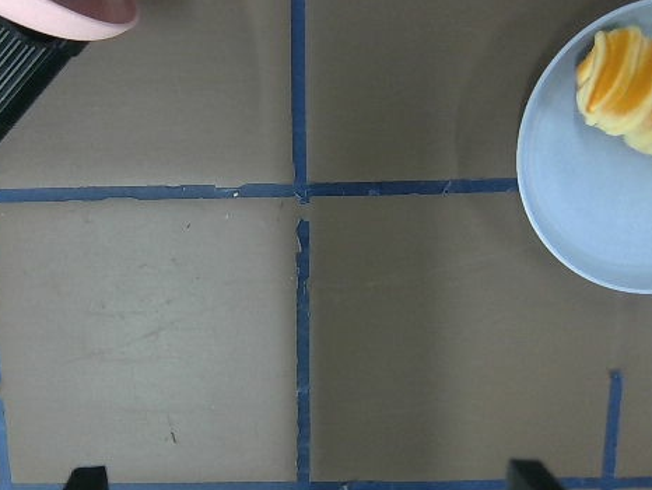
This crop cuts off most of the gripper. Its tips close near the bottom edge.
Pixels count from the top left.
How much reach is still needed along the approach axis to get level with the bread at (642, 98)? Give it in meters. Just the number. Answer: 0.268
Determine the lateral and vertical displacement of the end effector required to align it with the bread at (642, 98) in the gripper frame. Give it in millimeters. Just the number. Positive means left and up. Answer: [-234, 122]
